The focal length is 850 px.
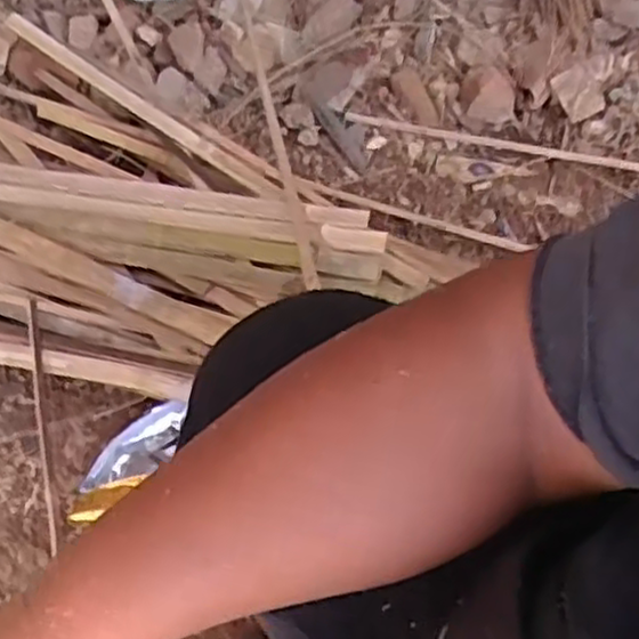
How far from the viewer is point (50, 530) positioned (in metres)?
0.812

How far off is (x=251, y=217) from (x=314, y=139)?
8.55 inches

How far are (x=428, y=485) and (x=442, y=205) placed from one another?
72.6cm

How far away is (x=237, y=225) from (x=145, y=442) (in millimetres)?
245

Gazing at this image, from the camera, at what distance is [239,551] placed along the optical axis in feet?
1.098

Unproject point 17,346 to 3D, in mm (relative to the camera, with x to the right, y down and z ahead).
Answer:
(-305, 27, 849)

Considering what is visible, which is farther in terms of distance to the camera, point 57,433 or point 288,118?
point 288,118

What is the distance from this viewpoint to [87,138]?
3.373 ft

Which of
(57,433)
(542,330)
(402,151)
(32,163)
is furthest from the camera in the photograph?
(402,151)

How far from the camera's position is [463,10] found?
3.764 feet

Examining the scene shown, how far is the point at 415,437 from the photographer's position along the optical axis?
33.0 centimetres

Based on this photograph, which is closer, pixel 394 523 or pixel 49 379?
pixel 394 523

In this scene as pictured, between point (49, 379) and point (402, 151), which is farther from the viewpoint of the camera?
point (402, 151)

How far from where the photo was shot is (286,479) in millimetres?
331

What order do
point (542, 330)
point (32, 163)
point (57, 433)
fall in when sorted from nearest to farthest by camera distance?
point (542, 330) → point (57, 433) → point (32, 163)

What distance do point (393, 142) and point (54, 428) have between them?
1.733ft

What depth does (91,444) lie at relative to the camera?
2.828 feet

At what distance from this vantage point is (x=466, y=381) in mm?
330

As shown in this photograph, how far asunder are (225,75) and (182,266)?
0.358 m

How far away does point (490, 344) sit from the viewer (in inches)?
13.13

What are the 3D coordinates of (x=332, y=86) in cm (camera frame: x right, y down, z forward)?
(1.7, -30.5, 113.3)

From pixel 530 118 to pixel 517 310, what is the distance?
0.829 m

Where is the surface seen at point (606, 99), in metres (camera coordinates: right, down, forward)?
(0.357, -0.273, 1.085)
